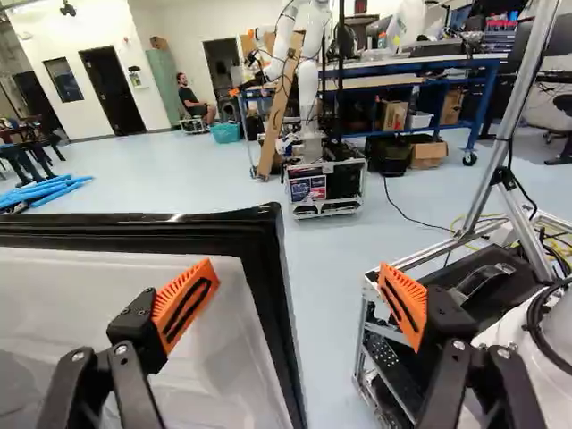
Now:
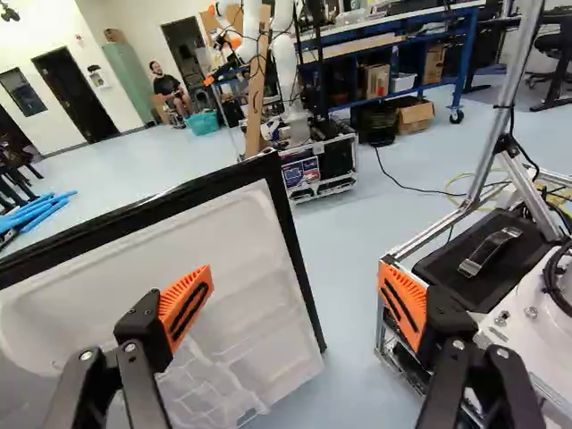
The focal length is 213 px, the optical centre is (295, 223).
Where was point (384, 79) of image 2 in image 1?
[402, 114]
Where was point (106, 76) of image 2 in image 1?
[144, 78]
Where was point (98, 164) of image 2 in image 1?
[120, 156]
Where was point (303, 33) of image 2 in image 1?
[329, 63]
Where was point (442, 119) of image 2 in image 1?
[455, 159]
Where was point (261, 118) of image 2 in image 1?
[279, 134]
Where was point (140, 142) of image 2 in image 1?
[164, 142]
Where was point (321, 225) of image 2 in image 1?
[319, 243]
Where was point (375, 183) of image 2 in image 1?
[380, 211]
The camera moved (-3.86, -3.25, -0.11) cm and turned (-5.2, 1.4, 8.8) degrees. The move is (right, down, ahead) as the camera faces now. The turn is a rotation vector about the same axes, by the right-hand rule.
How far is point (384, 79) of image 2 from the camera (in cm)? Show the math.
In image 1: (402, 114)
Lens distortion: small
Corrected for the turn = (402, 114) rotated by (5.2, -1.4, -8.8) degrees = (381, 74)
Shift in y = 74 - 79 = -5 px, too small to triangulate
Estimated depth: about 201.5 cm
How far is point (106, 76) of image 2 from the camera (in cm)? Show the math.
In image 1: (144, 78)
Lens distortion: too large to triangulate
Estimated depth: about 482.9 cm
